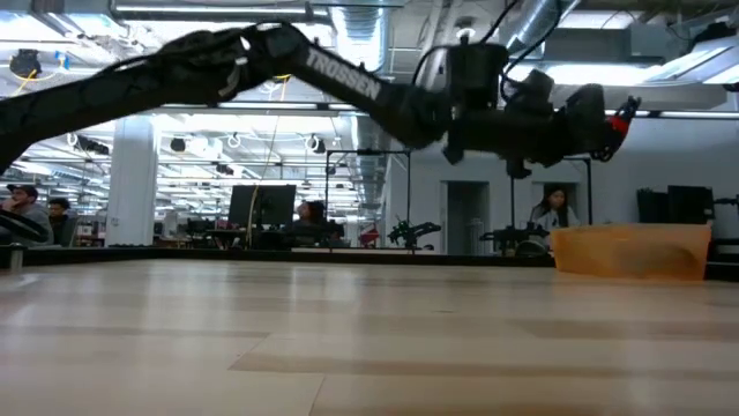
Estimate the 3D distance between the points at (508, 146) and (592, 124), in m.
0.094
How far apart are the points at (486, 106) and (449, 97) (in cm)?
5.7
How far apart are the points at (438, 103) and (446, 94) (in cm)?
1.5
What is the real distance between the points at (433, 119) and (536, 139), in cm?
13.3
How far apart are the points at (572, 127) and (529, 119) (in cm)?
5.3
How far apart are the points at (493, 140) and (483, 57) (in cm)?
10.1
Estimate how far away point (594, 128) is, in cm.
39.1
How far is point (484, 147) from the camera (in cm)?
46.2
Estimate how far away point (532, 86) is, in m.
0.467
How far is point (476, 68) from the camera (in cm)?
45.5
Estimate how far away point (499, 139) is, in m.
0.453
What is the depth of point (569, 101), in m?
0.422
